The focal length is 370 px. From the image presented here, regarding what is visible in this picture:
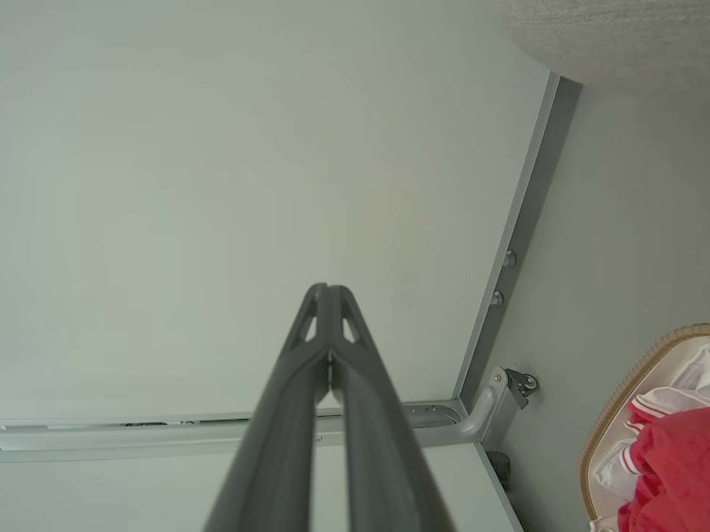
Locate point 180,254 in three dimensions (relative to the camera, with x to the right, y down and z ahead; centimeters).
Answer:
(-32.6, -2.1, 64.4)

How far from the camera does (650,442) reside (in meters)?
0.355

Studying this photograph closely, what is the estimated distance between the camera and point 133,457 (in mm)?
708

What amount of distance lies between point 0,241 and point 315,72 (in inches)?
24.38

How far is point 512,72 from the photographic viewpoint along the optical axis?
592 mm

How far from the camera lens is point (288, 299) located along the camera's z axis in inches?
29.02

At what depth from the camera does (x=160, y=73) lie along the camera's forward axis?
0.504 m

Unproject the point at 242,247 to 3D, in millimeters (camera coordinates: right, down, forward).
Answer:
(-212, -34, 664)

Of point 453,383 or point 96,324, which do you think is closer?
point 96,324

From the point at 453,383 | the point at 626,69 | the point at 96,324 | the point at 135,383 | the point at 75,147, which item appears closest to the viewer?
the point at 626,69

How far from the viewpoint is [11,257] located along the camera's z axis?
578 millimetres

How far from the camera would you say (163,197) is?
59.0 cm

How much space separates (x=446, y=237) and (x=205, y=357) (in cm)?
57.0

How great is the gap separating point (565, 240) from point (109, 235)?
0.821 m

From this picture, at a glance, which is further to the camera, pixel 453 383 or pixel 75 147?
pixel 453 383

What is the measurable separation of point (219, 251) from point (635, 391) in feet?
2.047

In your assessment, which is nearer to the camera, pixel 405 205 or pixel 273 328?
pixel 405 205

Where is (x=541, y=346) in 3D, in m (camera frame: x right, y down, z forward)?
(0.368, 0.161, 0.755)

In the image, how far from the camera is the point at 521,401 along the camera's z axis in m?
0.738

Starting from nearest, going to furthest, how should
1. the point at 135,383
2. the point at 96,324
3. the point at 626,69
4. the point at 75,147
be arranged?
1. the point at 626,69
2. the point at 75,147
3. the point at 96,324
4. the point at 135,383

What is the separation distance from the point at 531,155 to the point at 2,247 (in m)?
0.956

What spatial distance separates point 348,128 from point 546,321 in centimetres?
52.9

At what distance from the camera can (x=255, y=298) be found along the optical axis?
2.371ft
